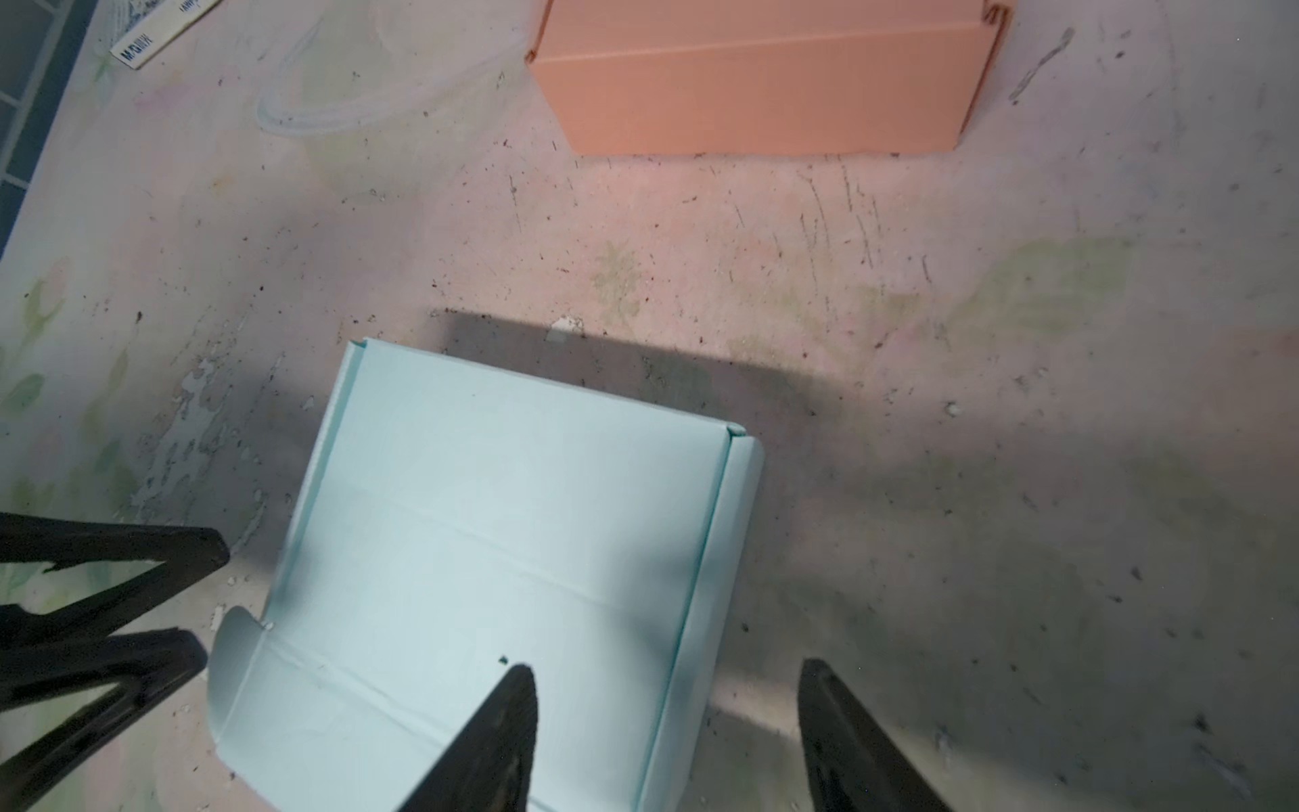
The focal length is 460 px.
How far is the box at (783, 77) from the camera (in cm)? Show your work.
Real size ≈ 14.6 cm
Opposite edges: (535, 77), (983, 77)
Apparent size = 983 − 535 = 448 px
Depth = focal length × real size ÷ apparent size = 460 × 14.6 ÷ 448 = 15.0 cm
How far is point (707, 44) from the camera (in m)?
0.144
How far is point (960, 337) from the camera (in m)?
0.145
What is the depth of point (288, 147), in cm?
28.2
